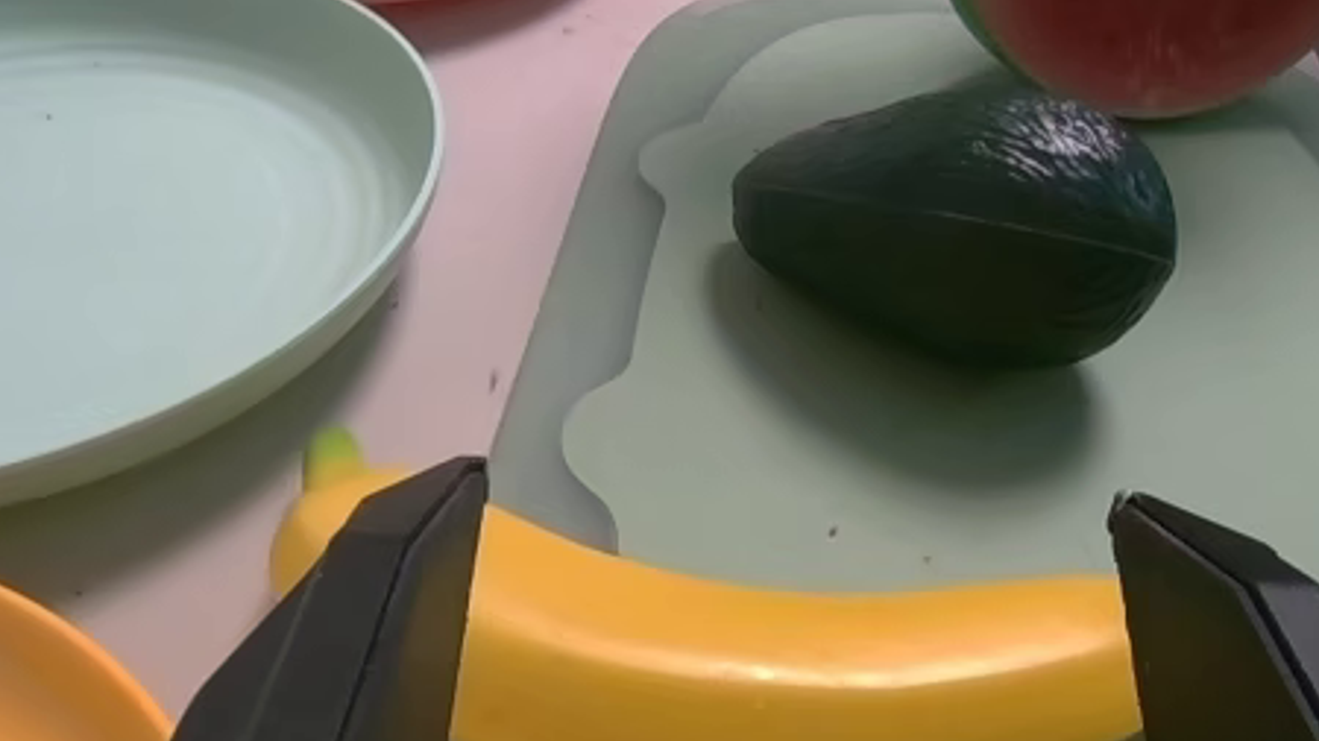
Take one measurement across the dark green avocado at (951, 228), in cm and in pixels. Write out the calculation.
True span ≈ 5.3 cm
Edges: (907, 341), (1010, 79)
Span in the image = √((1010 - 907)² + (341 - 79)²) = 282 px
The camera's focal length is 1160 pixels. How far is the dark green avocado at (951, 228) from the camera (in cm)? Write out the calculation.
Depth = focal length × true span / span in the image = 1160 × 5.3 / 282 = 21.8 cm
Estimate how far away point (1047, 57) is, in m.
0.303
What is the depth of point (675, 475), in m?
0.222
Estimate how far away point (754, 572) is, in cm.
20.7
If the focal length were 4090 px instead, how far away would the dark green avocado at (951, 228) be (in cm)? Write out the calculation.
Depth = focal length × true span / span in the image = 4090 × 5.3 / 282 = 76.9 cm
